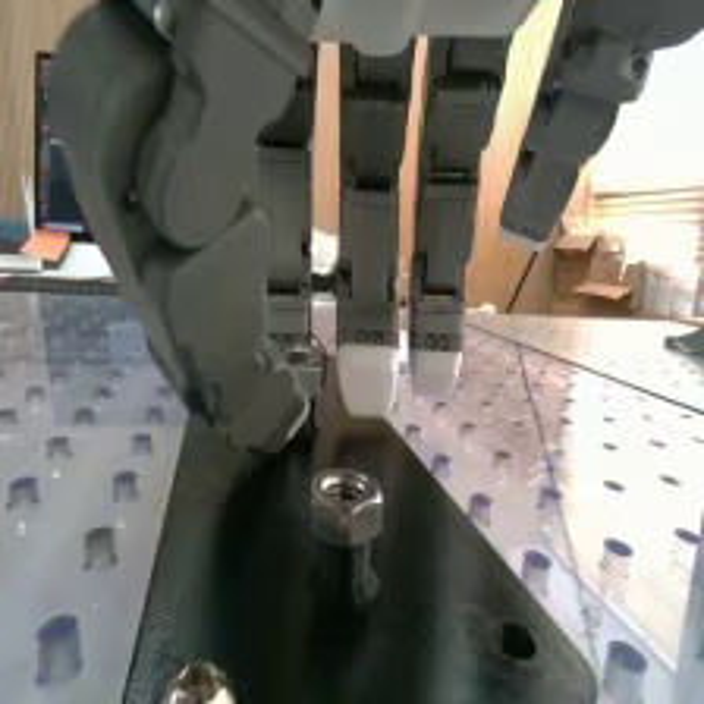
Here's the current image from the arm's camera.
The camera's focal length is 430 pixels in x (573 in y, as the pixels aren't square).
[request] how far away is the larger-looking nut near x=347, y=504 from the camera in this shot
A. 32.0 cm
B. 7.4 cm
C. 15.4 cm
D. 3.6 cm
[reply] B.
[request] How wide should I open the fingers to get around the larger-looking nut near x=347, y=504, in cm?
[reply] 1.2 cm
